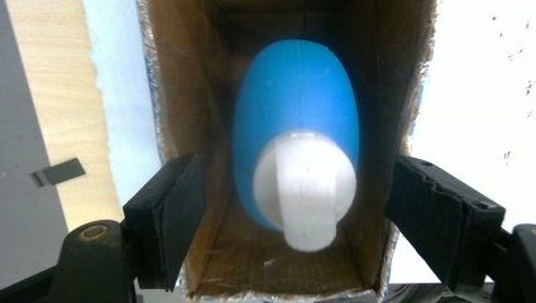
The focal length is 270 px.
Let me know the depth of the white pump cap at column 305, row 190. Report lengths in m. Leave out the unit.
0.078

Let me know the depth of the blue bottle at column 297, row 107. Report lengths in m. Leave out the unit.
0.100

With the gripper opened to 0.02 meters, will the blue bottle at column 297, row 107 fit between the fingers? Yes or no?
no

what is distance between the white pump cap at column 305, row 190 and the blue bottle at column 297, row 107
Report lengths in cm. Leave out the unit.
3.5

